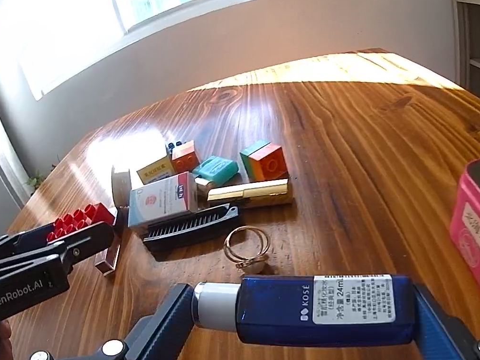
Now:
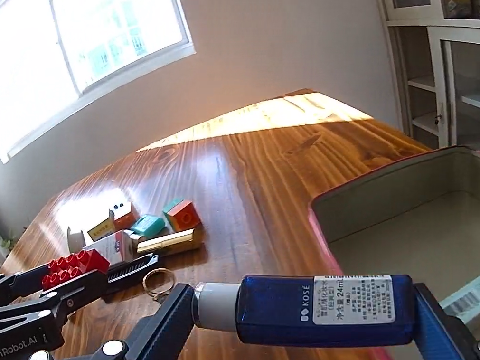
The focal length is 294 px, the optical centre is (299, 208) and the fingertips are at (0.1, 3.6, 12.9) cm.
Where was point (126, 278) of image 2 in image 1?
[192, 232]
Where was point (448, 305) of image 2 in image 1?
out of view
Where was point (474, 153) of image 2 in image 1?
out of view
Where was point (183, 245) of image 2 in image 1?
[270, 198]
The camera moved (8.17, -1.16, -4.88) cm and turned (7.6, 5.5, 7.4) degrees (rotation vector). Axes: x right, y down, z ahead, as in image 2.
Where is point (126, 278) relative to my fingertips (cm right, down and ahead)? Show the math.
In image 1: (192, 232)
Lens distortion: too large to triangulate
Estimated depth ≈ 28.4 cm
Right of the camera ≈ -19.5 cm
Down from the camera ≈ 8.0 cm
Offset = (right, down, depth) - fingertips = (-19.5, 8.0, 28.4) - (0.1, 3.6, 12.9) = (-19.6, 4.4, 15.5) cm
Between the fingers? no
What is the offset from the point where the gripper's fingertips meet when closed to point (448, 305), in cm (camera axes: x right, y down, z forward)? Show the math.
In image 1: out of view, so can't triangulate
Estimated depth ≈ 16.1 cm
Right of the camera ≈ 9.5 cm
Down from the camera ≈ 6.1 cm
Offset = (right, down, depth) - fingertips = (9.5, 6.1, 16.1) - (0.1, 3.6, 12.9) = (9.4, 2.5, 3.2) cm
Between the fingers? no
